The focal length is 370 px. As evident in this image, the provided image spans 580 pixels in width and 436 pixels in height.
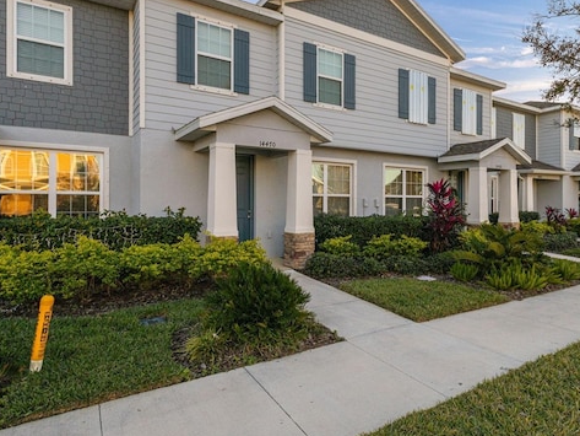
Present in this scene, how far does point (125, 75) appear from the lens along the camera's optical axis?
8535 mm

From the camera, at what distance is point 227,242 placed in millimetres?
6640

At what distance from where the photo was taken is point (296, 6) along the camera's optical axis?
9.34 meters

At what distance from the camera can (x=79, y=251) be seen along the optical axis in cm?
577

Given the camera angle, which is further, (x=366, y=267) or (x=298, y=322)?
(x=366, y=267)

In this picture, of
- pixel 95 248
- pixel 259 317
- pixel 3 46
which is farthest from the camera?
pixel 3 46

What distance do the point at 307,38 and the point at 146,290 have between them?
7.15 meters

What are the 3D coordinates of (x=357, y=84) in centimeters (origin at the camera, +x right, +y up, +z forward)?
(195, 382, 1035)

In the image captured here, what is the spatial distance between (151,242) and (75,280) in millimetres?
1664

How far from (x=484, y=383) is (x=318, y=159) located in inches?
299

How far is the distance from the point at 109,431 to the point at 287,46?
8737mm

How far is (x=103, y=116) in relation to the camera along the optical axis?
27.5ft

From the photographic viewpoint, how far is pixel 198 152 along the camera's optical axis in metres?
8.60

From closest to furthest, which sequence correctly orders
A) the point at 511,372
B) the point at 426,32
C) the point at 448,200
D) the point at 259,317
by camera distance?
the point at 511,372 → the point at 259,317 → the point at 448,200 → the point at 426,32

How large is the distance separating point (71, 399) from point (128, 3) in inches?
318

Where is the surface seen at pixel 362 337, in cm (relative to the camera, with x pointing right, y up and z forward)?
(90, -145, 456)

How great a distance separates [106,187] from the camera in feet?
27.8

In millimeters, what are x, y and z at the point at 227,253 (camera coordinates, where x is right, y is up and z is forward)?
(-1035, -594, 6512)

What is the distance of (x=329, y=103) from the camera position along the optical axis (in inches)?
393

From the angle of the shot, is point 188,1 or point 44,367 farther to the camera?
point 188,1

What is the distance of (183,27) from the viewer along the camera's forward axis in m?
8.21

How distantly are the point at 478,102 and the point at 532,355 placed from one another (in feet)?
38.6

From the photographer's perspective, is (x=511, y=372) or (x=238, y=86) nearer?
(x=511, y=372)
